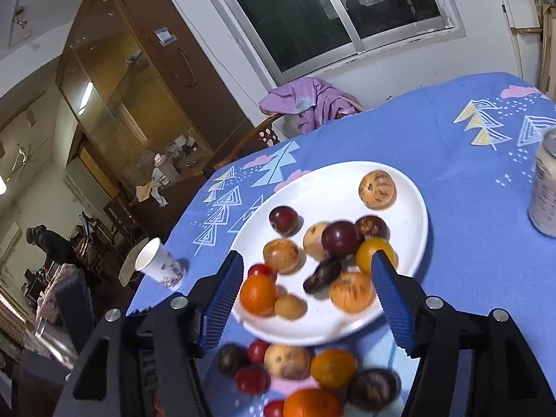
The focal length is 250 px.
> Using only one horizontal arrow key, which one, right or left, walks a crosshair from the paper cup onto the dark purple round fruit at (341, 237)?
Right
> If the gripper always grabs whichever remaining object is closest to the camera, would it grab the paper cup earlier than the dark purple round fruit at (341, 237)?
No
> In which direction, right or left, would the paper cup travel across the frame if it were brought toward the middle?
Right
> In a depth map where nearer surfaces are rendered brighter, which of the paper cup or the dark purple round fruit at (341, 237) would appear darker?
The paper cup
